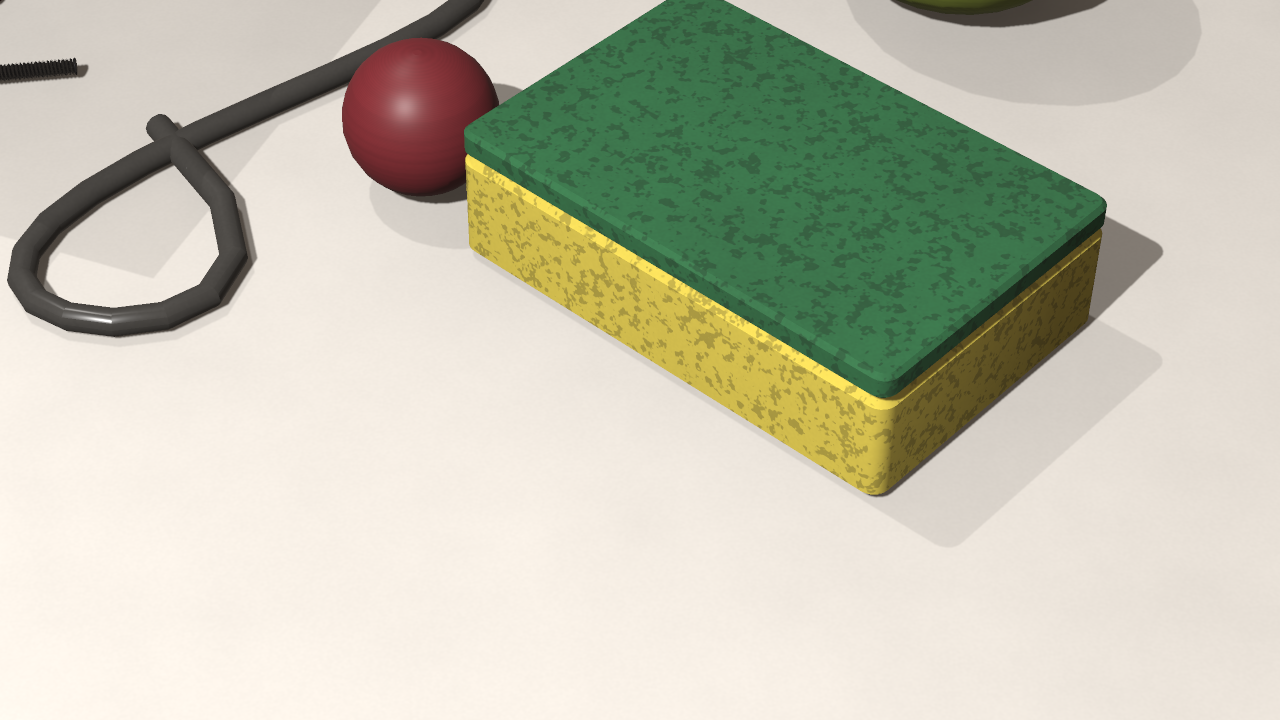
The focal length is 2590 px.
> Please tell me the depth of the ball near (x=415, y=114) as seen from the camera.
52.4cm.
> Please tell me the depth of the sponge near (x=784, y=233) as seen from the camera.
49.0cm.
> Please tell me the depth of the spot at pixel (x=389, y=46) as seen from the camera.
53.4cm.
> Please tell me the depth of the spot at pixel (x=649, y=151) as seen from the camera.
50.8cm.
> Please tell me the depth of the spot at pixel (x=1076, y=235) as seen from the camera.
49.3cm.
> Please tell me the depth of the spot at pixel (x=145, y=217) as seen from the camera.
54.2cm.
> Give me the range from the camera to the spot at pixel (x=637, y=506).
48.1cm.
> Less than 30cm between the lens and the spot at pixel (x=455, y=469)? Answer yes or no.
No.
